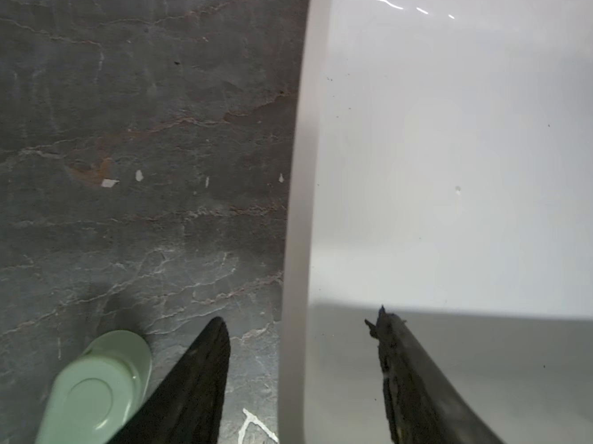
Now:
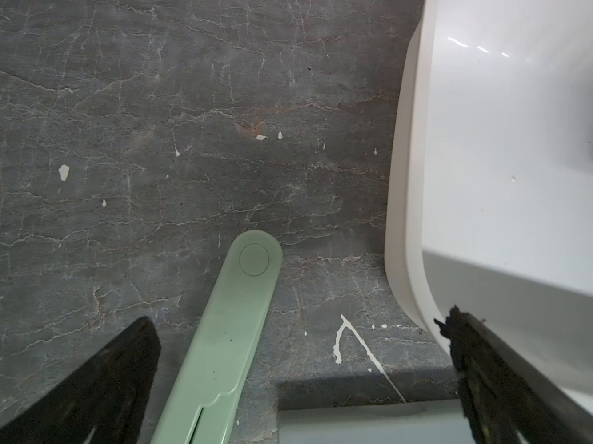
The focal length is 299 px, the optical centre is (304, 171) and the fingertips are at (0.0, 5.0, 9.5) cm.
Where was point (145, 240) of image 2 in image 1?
out of view
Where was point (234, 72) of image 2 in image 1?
[54, 82]
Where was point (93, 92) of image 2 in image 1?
out of view
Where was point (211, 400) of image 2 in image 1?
out of view
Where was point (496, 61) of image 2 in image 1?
[441, 27]
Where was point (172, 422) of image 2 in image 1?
out of view
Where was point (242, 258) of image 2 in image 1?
[72, 402]
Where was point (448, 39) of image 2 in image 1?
[374, 0]
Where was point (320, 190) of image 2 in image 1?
[205, 248]
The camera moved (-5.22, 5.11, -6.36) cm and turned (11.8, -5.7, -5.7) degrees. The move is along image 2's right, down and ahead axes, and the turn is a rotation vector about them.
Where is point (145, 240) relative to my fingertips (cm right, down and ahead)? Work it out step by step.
In image 1: out of view, so can't triangulate
Depth by eye: about 18.9 cm
Right of the camera: about -10.1 cm
Down from the camera: about 4.1 cm
From the fingertips = (right, down, depth) - fingertips = (-10.1, 4.1, 18.9) - (0.0, 5.0, 9.5) = (-10.1, -0.9, 9.4) cm
Between the fingers? no
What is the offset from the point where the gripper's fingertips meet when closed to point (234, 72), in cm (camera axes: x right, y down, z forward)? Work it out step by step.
In image 1: (54, 82)
Lens distortion: small
Without the rotation = (54, 82) rotated by (-11.8, 5.7, 5.7) degrees = (116, 130)
Shift in x = 116 - 234 = -118 px
Pixels from centre = 116 - 304 = -188 px
Depth = (focal length * move right - pixels from centre * move ahead) / shift = (299 * (-5.22) - (-188) * (-6.36)) / (-118) = (-1560.78 - 1195.68) / (-118) = -2756.46 / (-118) = 23.4 cm
Right of the camera: about -5.5 cm
Down from the camera: about -7.2 cm
From the fingertips = (right, down, depth) - fingertips = (-5.5, -7.2, 23.4) - (0.0, 5.0, 9.5) = (-5.5, -12.2, 13.9) cm
Between the fingers? no
